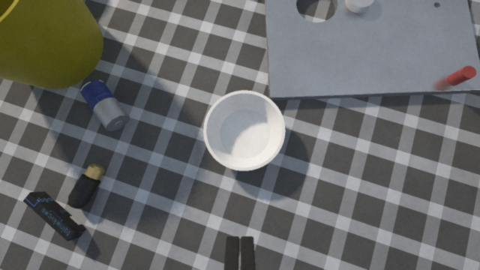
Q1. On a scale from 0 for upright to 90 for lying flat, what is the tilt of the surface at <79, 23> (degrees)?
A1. 7 degrees

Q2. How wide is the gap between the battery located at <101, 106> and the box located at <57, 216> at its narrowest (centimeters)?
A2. 9.2 cm

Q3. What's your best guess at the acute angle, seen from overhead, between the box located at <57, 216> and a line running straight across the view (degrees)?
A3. 37 degrees

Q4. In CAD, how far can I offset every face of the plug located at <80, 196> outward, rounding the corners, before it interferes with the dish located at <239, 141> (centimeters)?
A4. 11.2 cm

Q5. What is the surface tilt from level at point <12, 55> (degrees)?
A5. 86 degrees

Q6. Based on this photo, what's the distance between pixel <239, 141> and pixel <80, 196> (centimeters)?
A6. 16.6 cm

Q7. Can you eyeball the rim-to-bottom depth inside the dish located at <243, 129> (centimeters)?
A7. 2.3 cm

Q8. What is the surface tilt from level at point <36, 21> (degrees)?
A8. 86 degrees

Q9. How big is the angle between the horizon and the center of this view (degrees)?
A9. 80 degrees

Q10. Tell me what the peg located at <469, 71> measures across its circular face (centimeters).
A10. 1.2 cm

